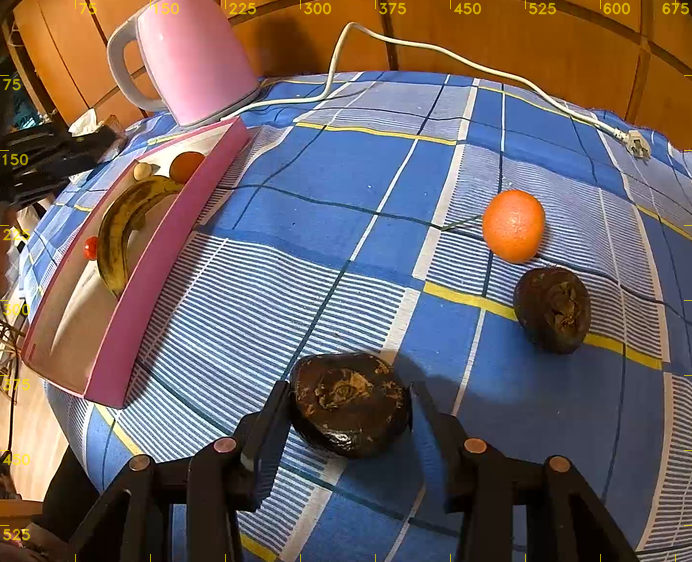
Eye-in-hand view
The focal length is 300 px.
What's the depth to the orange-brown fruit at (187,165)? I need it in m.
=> 0.231 m
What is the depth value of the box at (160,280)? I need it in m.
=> 0.181 m
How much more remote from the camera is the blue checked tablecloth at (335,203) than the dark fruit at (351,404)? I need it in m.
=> 0.106 m
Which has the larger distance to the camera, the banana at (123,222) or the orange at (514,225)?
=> The banana
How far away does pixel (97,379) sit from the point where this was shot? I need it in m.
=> 0.119 m
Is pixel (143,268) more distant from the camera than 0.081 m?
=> Yes
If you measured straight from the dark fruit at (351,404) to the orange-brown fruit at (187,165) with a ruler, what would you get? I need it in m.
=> 0.248 m
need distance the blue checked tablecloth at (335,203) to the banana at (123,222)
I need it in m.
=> 0.180 m
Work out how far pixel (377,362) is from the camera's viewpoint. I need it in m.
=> 0.113 m
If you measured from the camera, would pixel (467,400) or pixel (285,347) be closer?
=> Pixel (467,400)
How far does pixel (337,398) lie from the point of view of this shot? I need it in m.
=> 0.101 m
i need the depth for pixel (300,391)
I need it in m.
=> 0.104 m
